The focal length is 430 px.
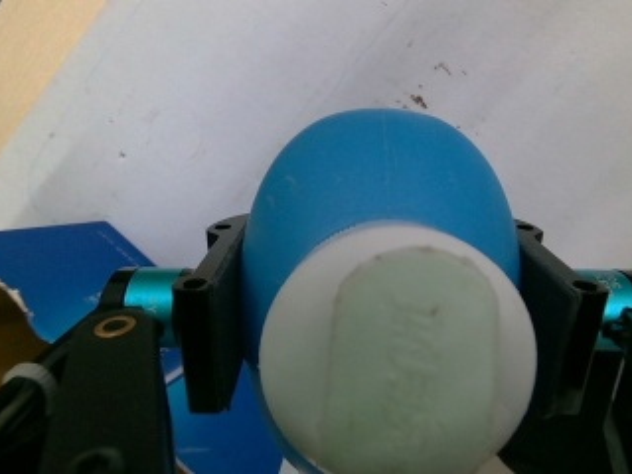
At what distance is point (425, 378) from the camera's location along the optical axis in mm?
59

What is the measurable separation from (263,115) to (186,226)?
0.121 m

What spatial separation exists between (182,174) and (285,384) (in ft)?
1.160

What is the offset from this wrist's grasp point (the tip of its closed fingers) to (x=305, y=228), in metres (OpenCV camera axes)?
(-0.016, -0.009, -0.030)

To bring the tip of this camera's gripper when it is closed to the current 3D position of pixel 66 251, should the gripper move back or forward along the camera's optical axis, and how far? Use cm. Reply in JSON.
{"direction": "forward", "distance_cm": 20.4}

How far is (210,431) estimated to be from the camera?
0.902 feet

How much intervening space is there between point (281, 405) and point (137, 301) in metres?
0.037

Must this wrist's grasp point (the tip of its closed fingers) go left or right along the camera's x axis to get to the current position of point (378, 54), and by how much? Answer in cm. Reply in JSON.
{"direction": "right", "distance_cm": 3.9}

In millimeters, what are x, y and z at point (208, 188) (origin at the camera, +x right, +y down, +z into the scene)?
(-96, -43, 388)

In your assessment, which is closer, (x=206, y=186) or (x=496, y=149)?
(x=496, y=149)

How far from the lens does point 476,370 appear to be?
5.9 cm

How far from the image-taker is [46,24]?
15.44 inches

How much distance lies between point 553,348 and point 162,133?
375mm

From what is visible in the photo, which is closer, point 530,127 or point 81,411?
point 81,411

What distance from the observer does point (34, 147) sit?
0.401 meters

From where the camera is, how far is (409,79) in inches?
14.09

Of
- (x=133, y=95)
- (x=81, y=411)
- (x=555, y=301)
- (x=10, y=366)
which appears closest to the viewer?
(x=81, y=411)

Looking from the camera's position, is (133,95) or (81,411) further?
(133,95)

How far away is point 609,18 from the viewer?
335mm

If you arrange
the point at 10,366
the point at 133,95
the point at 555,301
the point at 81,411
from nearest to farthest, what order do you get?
1. the point at 81,411
2. the point at 555,301
3. the point at 10,366
4. the point at 133,95

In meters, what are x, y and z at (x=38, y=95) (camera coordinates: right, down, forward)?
(-0.252, -0.128, 0.396)

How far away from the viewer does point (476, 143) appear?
14.09 inches

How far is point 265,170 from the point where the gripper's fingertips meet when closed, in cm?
28.2

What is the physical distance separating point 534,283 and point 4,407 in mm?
96

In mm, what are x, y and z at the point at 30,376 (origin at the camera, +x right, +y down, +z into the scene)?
(-46, 22, 70)

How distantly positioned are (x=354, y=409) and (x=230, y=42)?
1.227 ft

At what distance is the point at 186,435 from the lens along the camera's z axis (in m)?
0.259
